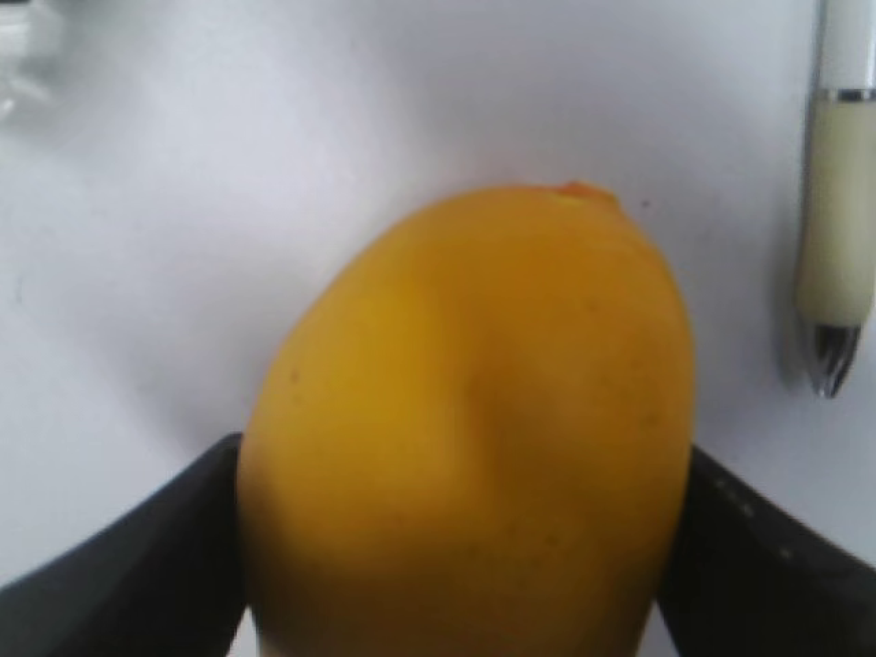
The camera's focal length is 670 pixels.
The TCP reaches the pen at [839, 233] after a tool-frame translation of 0.064 m right, 0.046 m up and 0.011 m forward.
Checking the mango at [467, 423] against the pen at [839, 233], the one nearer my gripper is the mango.
